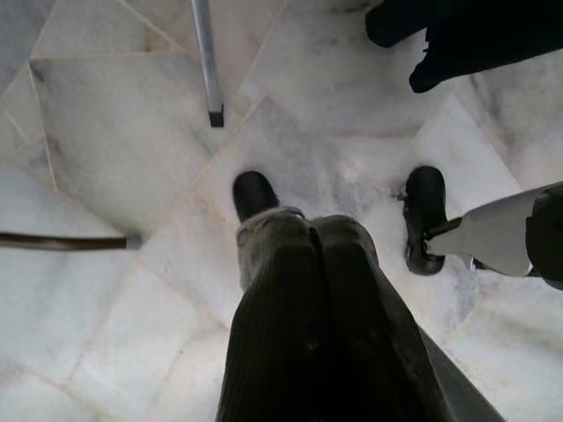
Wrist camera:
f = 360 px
Range to the spot at [360, 117], in centimeters? roughly 61.2 cm
Could you work out the distance between the spot at [534, 90] and the spot at [158, 303], in centimeters? roughly 76.2 cm
Along the viewing direction, how far away is the spot at [207, 341], in centimeters? roughly 63.2 cm
